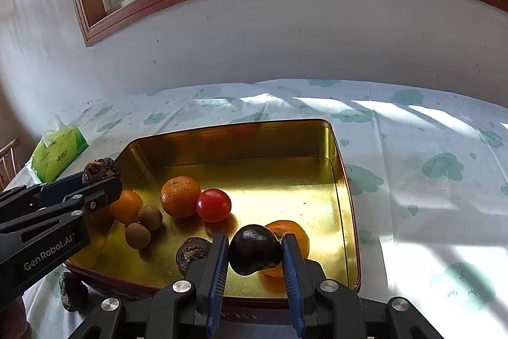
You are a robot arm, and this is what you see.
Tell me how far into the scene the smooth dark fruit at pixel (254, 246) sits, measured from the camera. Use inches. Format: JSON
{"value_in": 4.4}

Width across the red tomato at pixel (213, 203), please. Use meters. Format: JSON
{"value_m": 0.031}

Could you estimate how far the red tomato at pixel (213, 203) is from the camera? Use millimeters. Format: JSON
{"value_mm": 202}

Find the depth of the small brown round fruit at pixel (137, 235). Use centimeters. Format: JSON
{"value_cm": 19.5}

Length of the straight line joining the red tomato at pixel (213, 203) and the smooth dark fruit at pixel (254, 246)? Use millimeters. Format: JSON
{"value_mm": 98}

